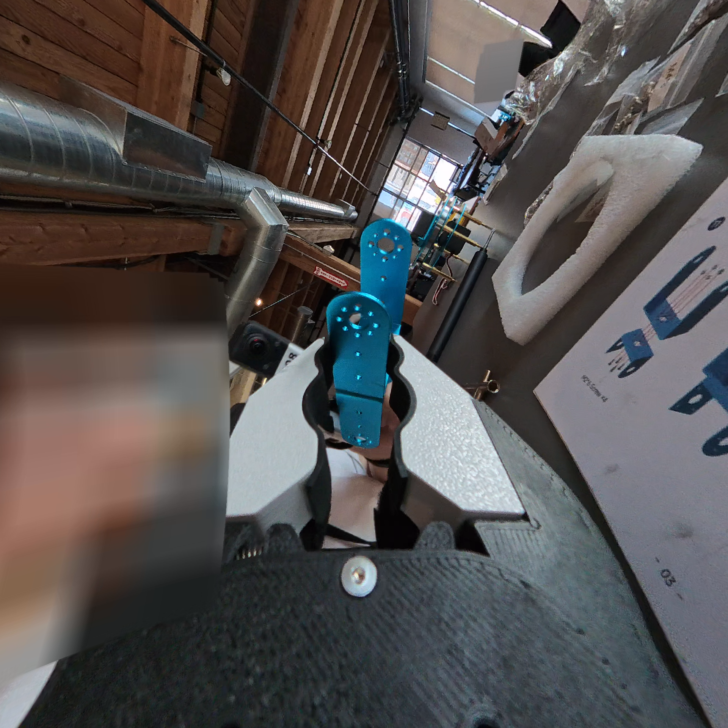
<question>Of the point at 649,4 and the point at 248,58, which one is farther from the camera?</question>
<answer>point at 248,58</answer>
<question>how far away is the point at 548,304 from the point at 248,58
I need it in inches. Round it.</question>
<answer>160</answer>
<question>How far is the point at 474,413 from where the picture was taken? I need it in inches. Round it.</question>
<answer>3</answer>
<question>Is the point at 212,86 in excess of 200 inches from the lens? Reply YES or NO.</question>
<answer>NO.</answer>
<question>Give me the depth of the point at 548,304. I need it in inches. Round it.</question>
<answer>7</answer>
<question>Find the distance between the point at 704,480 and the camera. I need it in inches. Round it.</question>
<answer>3</answer>
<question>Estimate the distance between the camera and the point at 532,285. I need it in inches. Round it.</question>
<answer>9</answer>
